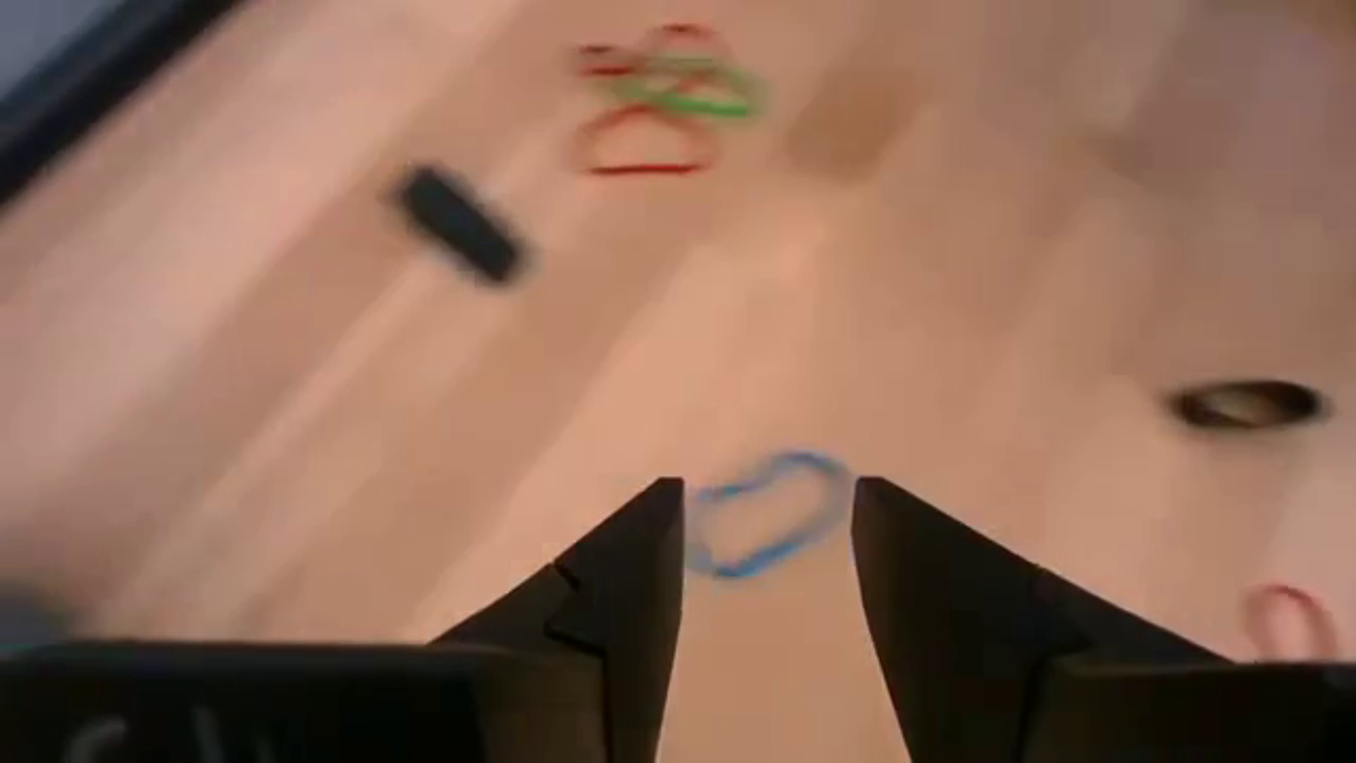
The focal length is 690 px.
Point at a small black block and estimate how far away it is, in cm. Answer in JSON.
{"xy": [445, 210], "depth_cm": 28.0}
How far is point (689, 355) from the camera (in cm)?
29.2
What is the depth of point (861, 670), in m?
0.265
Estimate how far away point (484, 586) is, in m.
0.259
